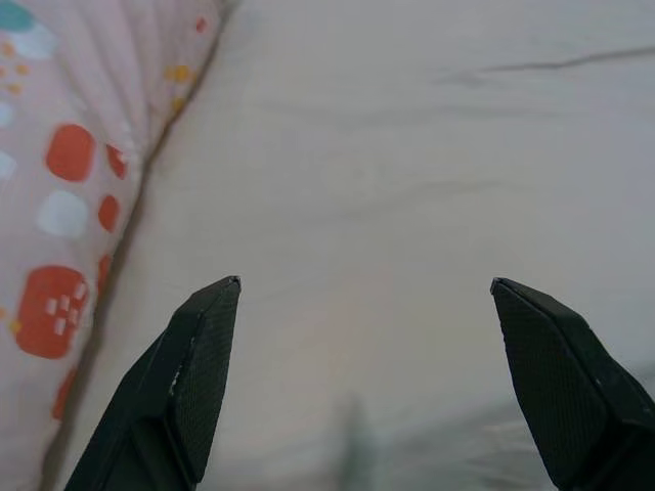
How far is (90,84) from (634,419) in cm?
32.6

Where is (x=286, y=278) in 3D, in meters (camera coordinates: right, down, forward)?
(-0.031, 0.028, 0.306)

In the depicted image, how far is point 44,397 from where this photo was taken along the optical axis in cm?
20.4

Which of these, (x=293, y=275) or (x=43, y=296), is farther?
(x=293, y=275)

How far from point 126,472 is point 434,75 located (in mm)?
463

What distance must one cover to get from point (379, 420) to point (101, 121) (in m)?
0.26

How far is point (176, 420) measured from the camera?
67 mm

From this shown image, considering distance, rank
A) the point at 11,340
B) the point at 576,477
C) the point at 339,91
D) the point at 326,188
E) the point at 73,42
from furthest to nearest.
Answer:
the point at 339,91
the point at 326,188
the point at 73,42
the point at 11,340
the point at 576,477

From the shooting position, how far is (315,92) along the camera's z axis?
17.33 inches

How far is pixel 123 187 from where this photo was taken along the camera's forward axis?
28.2 cm

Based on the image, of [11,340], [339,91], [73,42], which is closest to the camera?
[11,340]

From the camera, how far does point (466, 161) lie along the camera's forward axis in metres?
0.36

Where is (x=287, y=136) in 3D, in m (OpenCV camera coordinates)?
(-0.039, -0.100, 0.400)

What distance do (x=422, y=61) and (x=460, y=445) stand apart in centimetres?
39.0

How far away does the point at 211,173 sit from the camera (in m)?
0.37

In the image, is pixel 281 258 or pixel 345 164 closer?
pixel 281 258

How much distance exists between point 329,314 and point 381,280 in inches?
1.78

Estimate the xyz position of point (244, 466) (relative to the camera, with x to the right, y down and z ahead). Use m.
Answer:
(-0.047, 0.128, 0.233)

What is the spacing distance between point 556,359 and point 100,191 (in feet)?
0.86

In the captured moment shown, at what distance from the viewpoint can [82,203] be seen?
24.4cm

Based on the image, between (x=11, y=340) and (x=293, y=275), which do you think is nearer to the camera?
(x=11, y=340)

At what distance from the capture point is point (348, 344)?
0.27m

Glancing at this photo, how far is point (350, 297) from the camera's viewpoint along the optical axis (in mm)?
292
